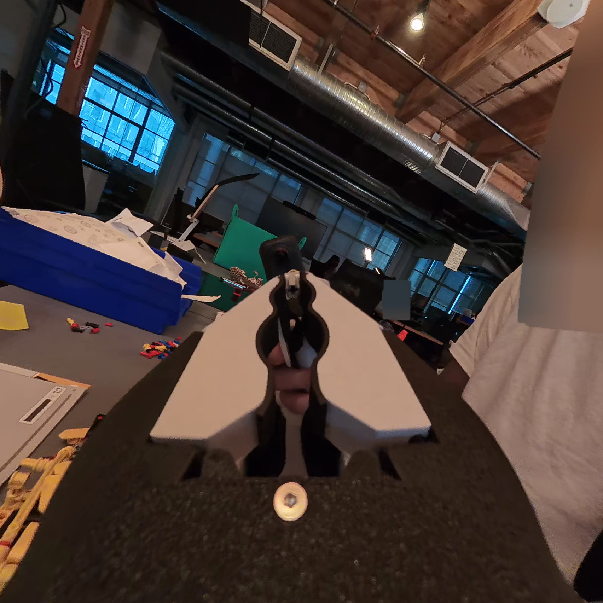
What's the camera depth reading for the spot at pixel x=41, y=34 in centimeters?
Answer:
49 centimeters
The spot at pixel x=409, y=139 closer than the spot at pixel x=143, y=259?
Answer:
no
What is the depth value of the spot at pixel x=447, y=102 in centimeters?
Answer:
353 centimeters
